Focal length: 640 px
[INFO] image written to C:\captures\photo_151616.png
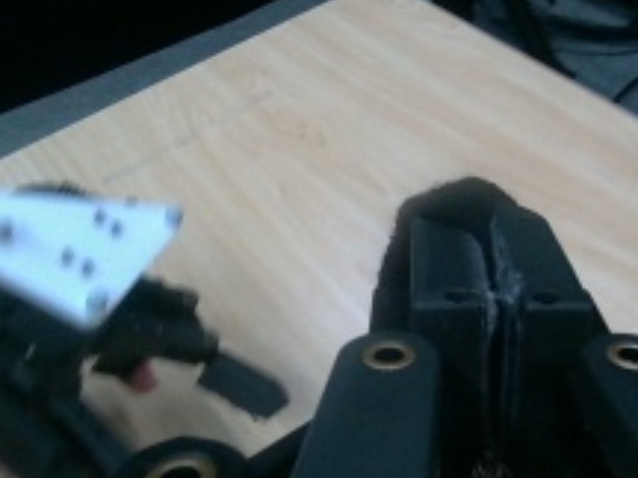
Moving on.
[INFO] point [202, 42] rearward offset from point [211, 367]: 1154 millimetres.
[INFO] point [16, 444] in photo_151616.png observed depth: 243 millimetres.
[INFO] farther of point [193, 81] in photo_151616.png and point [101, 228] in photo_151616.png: Point [193, 81] in photo_151616.png.
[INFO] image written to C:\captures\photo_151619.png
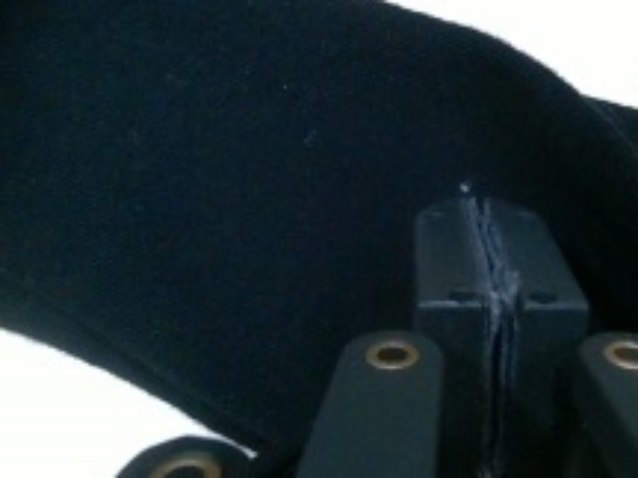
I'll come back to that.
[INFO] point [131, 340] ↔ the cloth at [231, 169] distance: 34 millimetres.
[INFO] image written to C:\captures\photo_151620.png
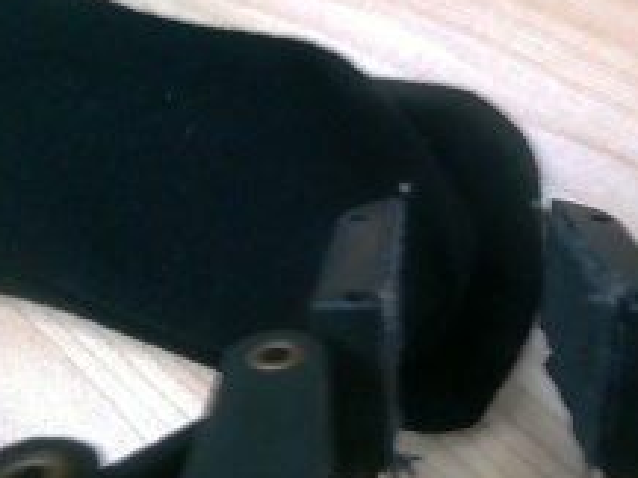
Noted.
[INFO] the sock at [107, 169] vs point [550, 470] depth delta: 54 millimetres.
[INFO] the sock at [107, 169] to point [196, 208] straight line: 29 millimetres.
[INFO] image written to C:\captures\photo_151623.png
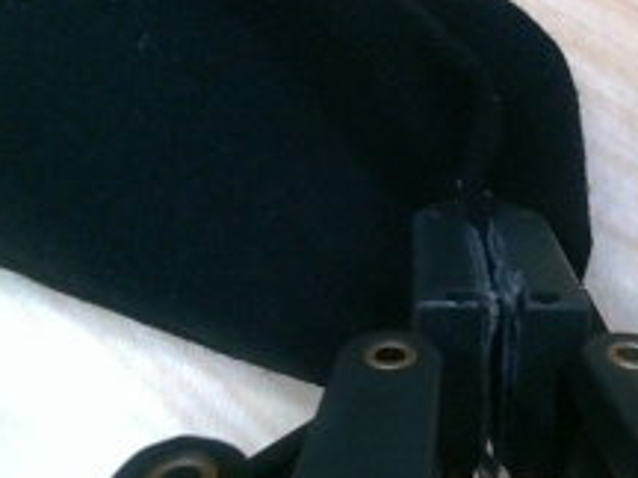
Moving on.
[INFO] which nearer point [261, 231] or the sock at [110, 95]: Point [261, 231].
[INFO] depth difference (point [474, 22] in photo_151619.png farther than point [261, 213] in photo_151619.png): 22 millimetres.
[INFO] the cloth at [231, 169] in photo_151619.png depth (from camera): 116 millimetres.
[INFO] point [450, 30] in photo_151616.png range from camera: 572 millimetres.
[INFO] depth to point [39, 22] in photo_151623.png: 137 millimetres.
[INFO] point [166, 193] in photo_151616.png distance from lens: 482 millimetres.
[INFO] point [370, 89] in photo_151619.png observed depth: 117 millimetres.
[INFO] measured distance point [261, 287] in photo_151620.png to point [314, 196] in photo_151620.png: 27 millimetres.
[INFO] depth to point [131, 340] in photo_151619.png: 102 millimetres.
